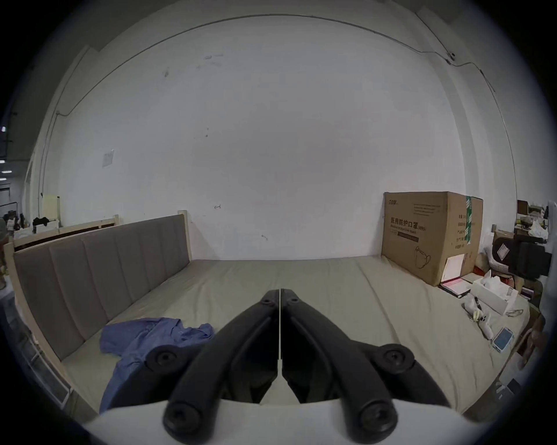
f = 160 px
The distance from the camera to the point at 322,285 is 0.761 meters.
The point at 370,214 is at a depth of 1.122 meters.
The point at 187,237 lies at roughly 1.111 meters from the camera.
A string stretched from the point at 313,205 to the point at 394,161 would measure 0.787 meters.
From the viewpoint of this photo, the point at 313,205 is 1.116 meters away.
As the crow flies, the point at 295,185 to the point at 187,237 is 0.875 meters.
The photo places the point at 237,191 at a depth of 1.106 meters.
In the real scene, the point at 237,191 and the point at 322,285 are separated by 0.808 meters, point to point.
